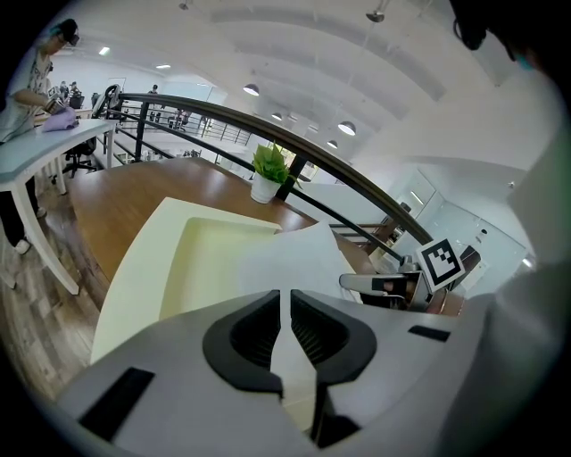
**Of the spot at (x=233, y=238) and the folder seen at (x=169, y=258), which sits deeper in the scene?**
The spot at (x=233, y=238)

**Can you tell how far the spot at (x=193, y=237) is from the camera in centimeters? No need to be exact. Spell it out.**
Twenty-one centimetres

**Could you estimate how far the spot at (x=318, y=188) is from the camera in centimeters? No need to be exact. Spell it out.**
One hundred ninety-two centimetres

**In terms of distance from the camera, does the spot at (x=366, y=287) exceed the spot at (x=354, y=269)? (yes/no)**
No

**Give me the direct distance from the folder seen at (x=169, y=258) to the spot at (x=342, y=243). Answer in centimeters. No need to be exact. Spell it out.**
Fifty-eight centimetres

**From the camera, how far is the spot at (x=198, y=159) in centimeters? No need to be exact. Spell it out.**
Fifty-six centimetres

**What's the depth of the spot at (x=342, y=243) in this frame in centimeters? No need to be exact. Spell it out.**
Fifty-six centimetres

